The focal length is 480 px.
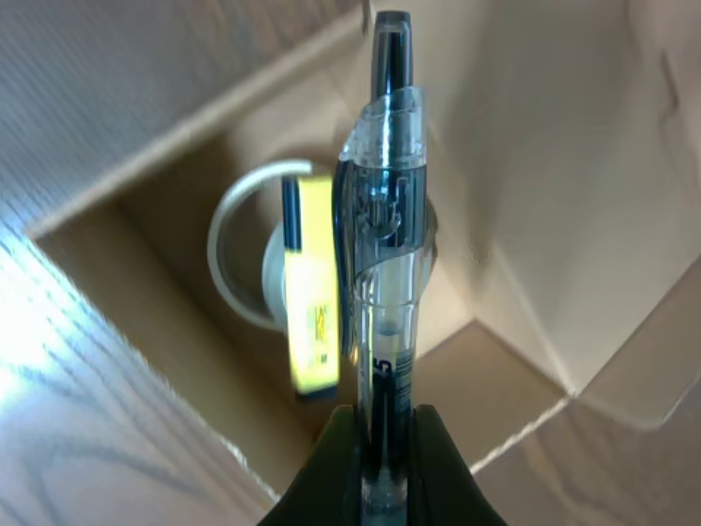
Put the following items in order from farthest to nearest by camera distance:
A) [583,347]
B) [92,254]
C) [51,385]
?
[51,385]
[583,347]
[92,254]

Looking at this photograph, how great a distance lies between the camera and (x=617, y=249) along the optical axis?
0.720 ft

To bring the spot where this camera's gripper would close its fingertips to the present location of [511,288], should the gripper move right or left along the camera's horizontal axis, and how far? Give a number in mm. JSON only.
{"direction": "right", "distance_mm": 66}

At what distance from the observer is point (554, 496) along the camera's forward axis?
36.7cm

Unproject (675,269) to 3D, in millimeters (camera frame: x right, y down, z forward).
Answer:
(169, 3, 234)

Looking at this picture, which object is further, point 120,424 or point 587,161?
point 120,424

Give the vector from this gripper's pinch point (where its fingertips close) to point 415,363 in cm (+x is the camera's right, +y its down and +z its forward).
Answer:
(3.7, 3.1, 20.9)

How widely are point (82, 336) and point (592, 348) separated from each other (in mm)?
264

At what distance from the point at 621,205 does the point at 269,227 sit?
7.16 inches

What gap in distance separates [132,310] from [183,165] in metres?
0.09

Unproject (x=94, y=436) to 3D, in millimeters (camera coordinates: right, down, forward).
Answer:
(-146, 99, 280)

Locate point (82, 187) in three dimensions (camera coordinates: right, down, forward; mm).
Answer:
(-134, -38, 245)

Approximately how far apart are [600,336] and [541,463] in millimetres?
181

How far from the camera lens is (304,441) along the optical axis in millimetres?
275

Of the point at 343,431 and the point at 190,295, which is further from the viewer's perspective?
the point at 190,295

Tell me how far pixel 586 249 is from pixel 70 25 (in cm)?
26.1

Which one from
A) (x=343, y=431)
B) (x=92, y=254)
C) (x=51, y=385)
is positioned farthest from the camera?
(x=51, y=385)

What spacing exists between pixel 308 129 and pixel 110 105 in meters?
0.10

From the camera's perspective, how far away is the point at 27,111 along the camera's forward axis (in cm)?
23.2

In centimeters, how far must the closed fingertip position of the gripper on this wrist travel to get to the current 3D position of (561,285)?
14.8

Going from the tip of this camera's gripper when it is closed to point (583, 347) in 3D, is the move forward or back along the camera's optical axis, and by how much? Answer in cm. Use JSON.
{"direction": "forward", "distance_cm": 12.3}

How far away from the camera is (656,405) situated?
19.5cm

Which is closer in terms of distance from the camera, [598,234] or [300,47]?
[598,234]

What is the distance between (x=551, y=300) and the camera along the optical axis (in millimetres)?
209

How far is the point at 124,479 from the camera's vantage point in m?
0.29

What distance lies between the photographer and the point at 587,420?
35.3 cm

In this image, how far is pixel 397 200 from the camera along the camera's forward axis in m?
0.07
